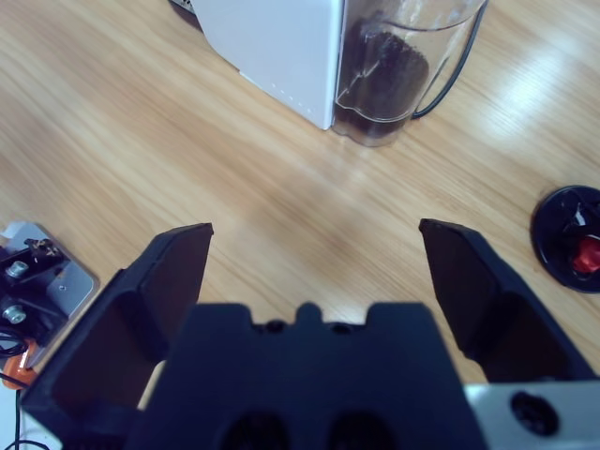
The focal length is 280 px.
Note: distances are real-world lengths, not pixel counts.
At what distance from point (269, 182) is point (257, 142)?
0.159 ft

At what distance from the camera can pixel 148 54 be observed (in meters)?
0.326

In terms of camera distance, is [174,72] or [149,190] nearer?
[149,190]

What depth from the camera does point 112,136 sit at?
308mm

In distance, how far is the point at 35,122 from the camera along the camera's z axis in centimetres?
31.4

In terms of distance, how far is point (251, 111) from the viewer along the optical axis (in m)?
0.311

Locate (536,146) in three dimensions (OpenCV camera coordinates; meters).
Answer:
(0.248, -0.099, 0.298)

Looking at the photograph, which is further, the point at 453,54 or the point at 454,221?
the point at 453,54

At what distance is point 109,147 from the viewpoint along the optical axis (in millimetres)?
305

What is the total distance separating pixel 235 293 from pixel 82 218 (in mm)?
183

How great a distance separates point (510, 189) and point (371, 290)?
181mm

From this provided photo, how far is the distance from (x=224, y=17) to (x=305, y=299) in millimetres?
270

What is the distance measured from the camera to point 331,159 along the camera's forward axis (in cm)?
29.9

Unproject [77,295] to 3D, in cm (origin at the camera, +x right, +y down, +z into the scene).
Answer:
(-22.6, 5.6, 27.0)

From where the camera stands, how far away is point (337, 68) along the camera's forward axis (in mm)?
222

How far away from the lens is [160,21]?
0.334 metres

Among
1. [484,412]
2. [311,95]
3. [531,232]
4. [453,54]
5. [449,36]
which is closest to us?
[484,412]

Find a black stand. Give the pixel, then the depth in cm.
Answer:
(567, 235), 26.9 cm
